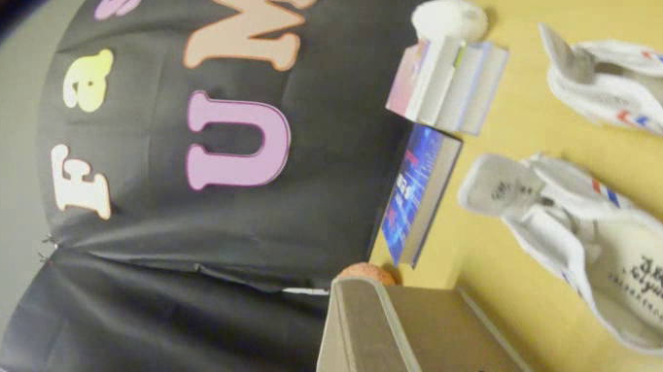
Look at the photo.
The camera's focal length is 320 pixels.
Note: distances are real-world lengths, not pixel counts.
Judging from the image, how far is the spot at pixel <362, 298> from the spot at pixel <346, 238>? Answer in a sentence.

They're about 70.5 centimeters apart.

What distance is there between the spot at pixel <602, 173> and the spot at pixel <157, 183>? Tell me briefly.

About 107.7 centimeters.

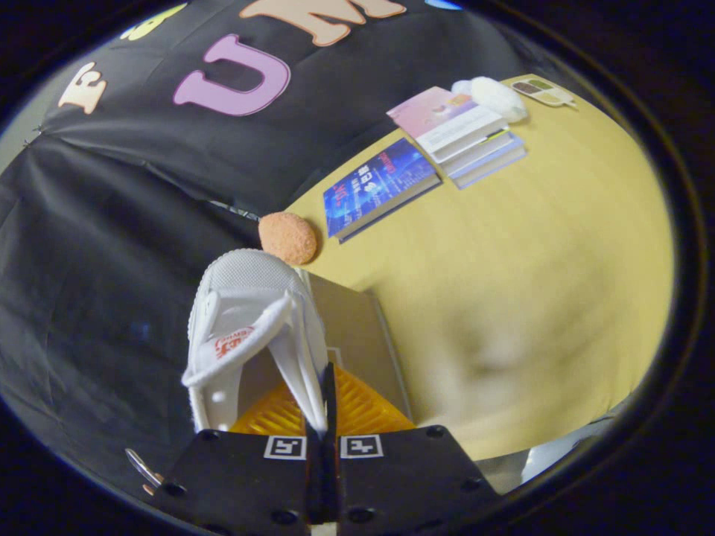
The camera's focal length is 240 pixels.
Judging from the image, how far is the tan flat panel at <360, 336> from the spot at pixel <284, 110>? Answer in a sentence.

They're about 72.4 centimeters apart.

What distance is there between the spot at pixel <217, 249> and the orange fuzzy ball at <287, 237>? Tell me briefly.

About 38.2 centimeters.

